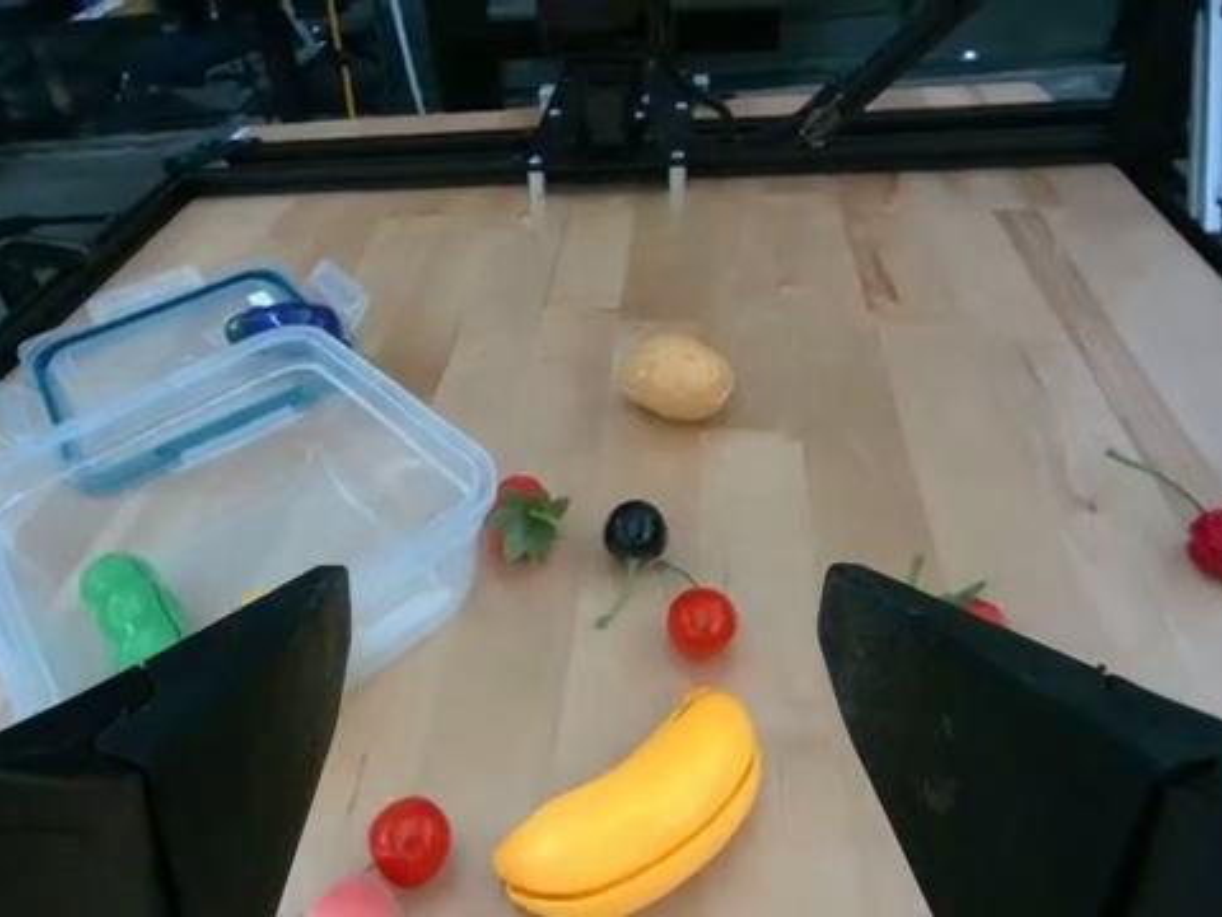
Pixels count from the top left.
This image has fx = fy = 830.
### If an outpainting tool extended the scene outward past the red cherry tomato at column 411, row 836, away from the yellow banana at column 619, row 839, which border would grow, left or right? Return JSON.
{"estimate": "left"}

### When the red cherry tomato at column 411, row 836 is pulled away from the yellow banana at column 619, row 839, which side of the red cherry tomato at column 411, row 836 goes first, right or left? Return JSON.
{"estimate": "left"}

